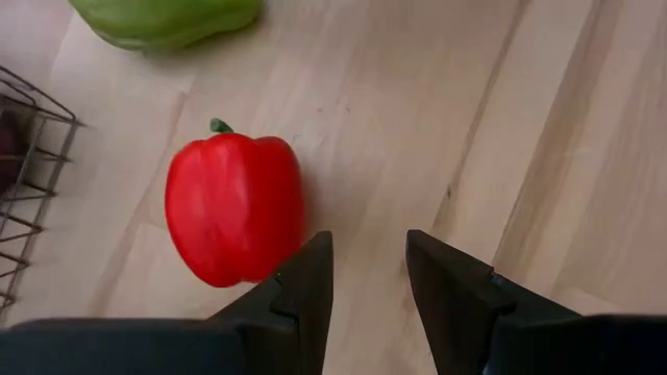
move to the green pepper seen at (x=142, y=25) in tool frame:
left: 118 millimeters, up: 78 millimeters, forward: 109 millimeters
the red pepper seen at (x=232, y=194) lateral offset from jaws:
left: 59 millimeters
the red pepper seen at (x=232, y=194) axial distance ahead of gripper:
53 millimeters
